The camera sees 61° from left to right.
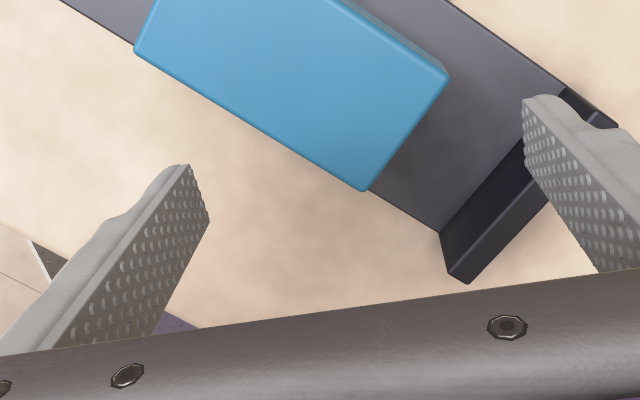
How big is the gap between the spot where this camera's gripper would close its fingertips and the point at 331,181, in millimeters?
110

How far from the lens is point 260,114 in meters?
0.217

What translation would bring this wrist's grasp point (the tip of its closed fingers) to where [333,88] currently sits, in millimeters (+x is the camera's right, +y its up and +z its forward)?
(-6, 31, 25)

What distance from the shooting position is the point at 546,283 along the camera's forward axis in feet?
0.236

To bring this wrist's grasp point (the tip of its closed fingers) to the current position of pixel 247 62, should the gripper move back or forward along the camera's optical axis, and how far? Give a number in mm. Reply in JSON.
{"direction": "forward", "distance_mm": 23}

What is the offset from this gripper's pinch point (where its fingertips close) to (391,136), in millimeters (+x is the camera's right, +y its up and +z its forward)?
(17, 13, 32)

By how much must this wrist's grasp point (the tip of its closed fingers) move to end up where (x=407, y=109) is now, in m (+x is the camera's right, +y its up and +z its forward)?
(0.022, 0.023, 0.027)

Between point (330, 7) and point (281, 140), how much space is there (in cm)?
5.5

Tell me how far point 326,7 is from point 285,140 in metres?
0.054

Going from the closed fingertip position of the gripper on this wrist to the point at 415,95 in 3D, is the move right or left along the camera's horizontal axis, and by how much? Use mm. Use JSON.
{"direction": "right", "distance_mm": 25}

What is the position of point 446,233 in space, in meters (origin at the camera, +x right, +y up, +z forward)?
(0.067, -0.018, 0.290)

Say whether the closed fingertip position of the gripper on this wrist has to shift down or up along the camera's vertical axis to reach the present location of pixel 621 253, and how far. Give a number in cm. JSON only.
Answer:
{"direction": "down", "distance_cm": 2.3}

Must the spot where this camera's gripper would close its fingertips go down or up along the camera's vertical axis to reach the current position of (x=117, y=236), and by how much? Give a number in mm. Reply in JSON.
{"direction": "down", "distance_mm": 22}

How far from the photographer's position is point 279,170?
0.294 metres

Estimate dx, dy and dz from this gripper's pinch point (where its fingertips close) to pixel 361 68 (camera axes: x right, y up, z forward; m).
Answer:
(0.004, 0.038, 0.021)

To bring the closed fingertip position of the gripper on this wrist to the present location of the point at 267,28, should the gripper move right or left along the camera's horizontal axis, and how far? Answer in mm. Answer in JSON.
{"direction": "left", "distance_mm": 31}

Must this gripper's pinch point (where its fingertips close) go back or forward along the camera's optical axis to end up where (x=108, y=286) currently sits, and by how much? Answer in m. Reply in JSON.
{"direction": "back", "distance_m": 0.059}

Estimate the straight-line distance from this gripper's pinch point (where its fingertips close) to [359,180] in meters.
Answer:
0.042

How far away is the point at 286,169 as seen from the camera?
11.57 inches

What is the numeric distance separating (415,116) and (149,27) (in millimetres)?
107
